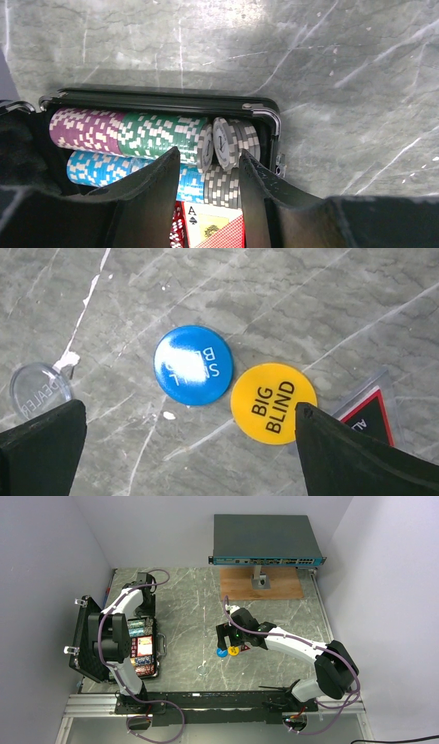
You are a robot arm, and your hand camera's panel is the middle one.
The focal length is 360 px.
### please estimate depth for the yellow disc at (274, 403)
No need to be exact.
21 cm

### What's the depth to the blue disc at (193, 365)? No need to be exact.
22 cm

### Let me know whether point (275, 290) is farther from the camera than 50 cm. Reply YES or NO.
NO

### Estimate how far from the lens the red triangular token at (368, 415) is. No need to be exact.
20 cm

